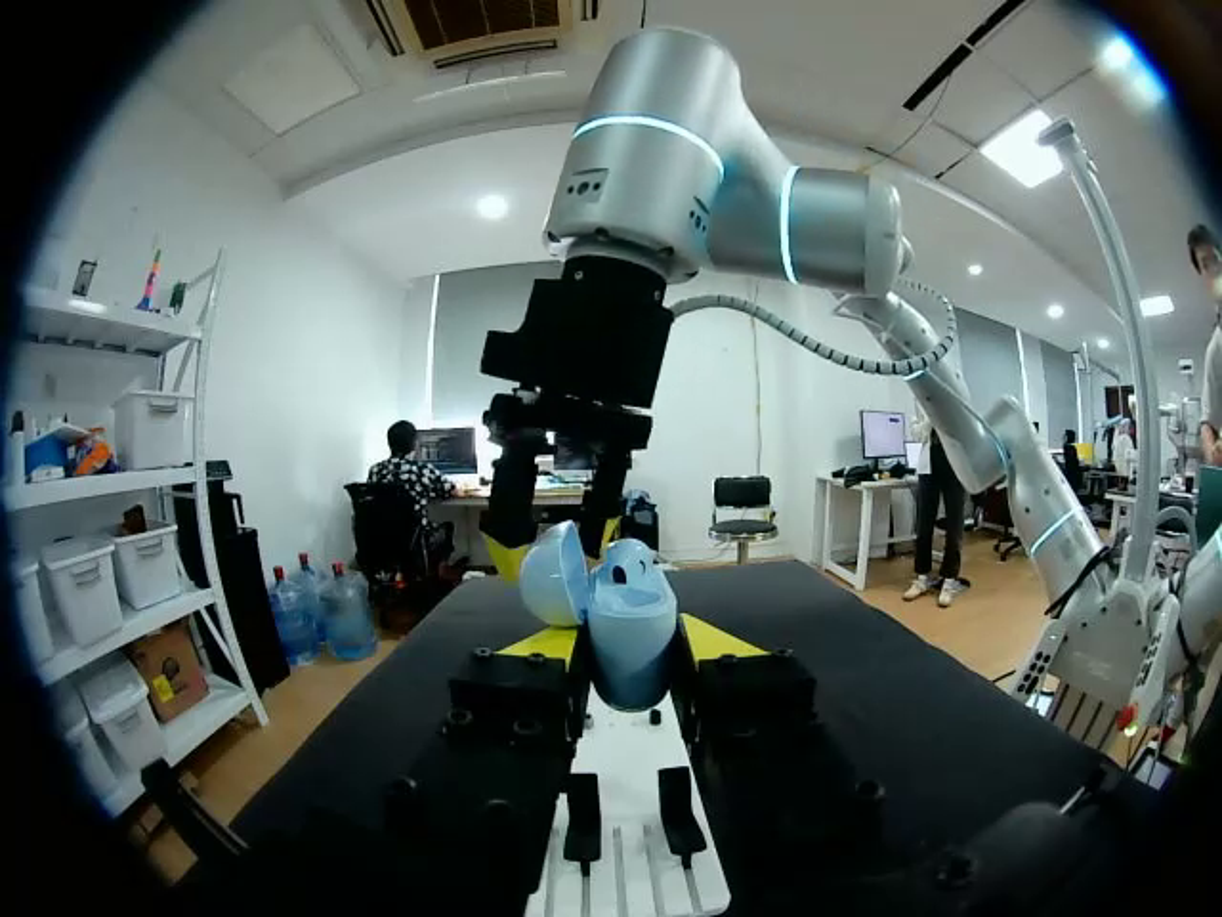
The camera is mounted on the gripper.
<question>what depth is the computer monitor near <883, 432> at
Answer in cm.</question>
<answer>257.6 cm</answer>
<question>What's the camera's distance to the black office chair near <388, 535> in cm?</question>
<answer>181.6 cm</answer>
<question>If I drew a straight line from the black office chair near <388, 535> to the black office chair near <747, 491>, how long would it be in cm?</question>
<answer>194.8 cm</answer>
